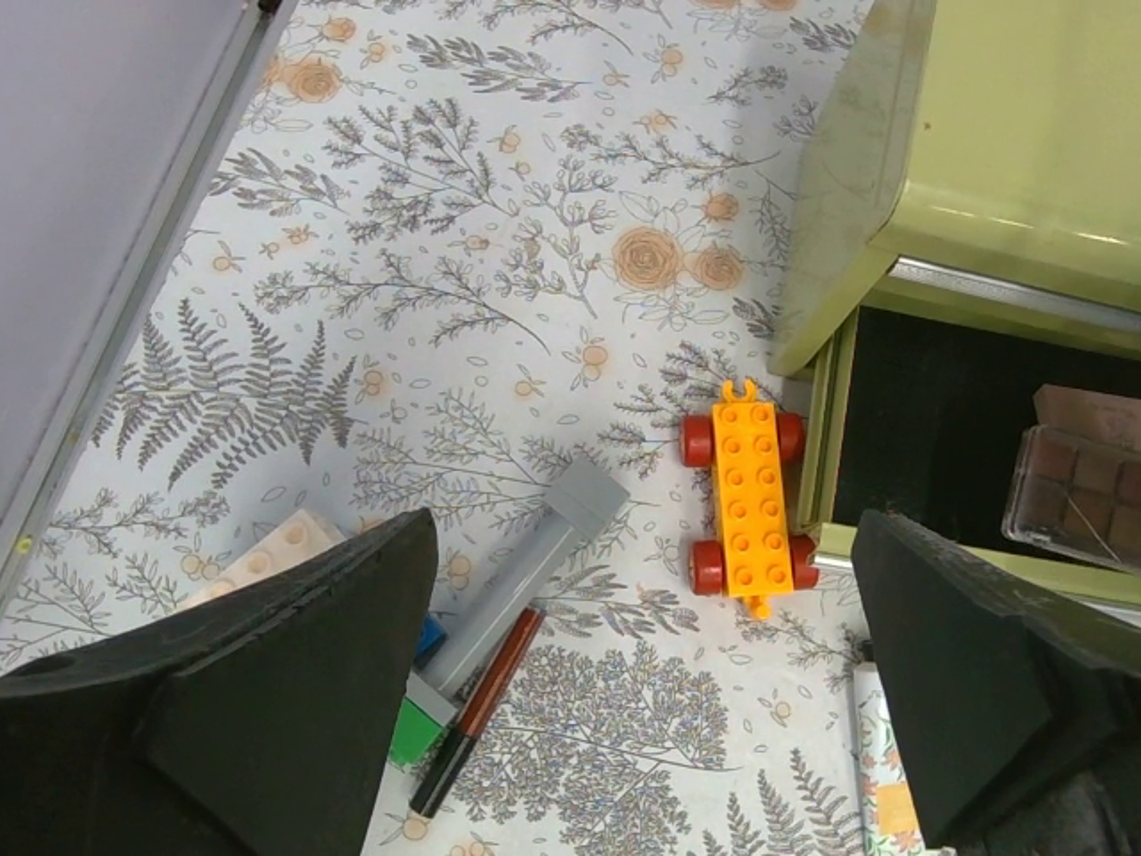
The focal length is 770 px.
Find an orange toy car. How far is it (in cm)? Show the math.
Location: (751, 566)
Opposite edges: (741, 397), (756, 617)
Size in the image = √((756 − 741)² + (617 − 397)²) = 221 px
Actual size ≈ 10.8 cm
Depth = focal length × actual size ÷ size in the image = 770 × 10.8 ÷ 221 = 37.6 cm
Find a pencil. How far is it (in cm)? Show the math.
Location: (462, 739)
Opposite edges: (419, 813), (534, 610)
Size in the image = √((534 − 419)² + (813 − 610)²) = 233 px
Actual size ≈ 10.2 cm
Depth = focal length × actual size ÷ size in the image = 770 × 10.2 ÷ 233 = 33.7 cm
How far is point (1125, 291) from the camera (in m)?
0.272
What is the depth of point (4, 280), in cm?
36.3
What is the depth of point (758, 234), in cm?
44.5
